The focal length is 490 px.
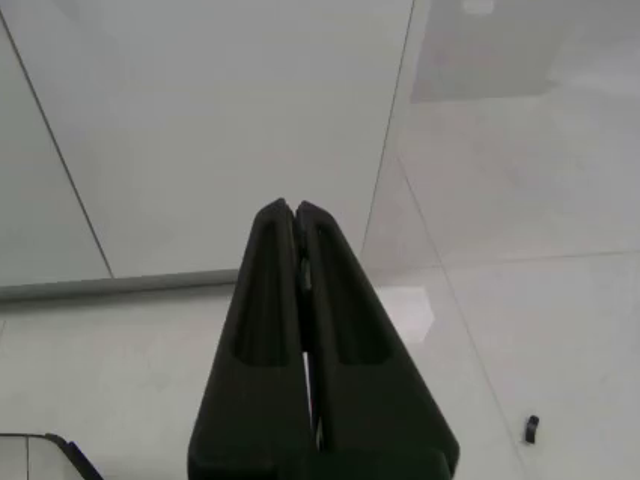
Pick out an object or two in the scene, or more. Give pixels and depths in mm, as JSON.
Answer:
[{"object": "floor", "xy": [563, 306], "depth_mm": 848}]

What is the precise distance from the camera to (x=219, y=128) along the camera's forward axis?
54.4 cm

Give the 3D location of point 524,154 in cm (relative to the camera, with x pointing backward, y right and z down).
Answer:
(-110.2, 42.8, -18.3)

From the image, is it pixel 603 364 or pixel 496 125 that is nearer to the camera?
pixel 603 364

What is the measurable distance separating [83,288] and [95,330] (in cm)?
8.5

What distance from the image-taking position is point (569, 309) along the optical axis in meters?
0.85

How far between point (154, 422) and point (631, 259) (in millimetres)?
841

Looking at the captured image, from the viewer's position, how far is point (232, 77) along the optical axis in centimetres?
49.7

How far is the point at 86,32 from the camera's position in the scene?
435 millimetres

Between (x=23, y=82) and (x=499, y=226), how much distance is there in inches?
32.22

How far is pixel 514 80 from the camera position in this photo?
123.7cm

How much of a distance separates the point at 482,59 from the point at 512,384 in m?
0.76

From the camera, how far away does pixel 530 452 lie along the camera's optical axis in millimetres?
693

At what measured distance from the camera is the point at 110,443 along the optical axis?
2.174 ft

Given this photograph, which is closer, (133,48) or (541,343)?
(133,48)

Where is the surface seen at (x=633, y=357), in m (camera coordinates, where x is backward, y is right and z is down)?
(-0.794, 0.460, 0.174)

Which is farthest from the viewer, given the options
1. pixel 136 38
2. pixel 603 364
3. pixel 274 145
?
pixel 603 364

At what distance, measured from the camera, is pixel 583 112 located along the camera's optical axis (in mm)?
1210
